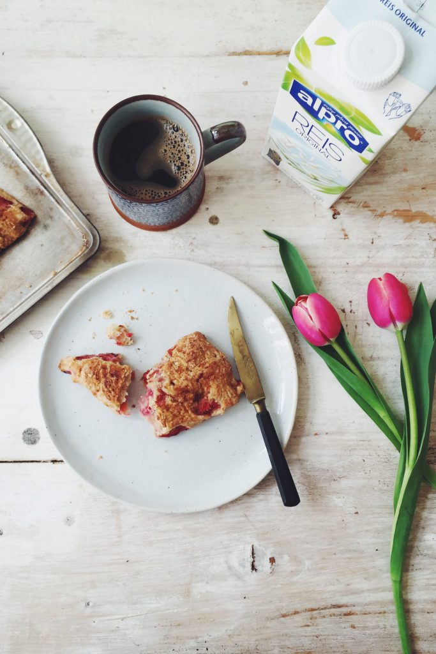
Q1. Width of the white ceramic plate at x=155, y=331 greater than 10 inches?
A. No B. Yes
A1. A. No

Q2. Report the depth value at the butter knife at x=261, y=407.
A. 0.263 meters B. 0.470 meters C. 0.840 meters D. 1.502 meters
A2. B. 0.470 meters

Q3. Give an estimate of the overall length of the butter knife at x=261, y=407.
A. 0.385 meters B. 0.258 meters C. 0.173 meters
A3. C. 0.173 meters

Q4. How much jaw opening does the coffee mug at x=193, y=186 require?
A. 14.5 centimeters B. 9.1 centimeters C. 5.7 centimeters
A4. B. 9.1 centimeters

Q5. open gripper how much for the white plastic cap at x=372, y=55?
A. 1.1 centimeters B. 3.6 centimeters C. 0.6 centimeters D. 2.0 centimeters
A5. B. 3.6 centimeters

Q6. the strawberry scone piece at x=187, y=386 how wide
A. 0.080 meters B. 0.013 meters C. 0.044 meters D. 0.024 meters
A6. A. 0.080 meters

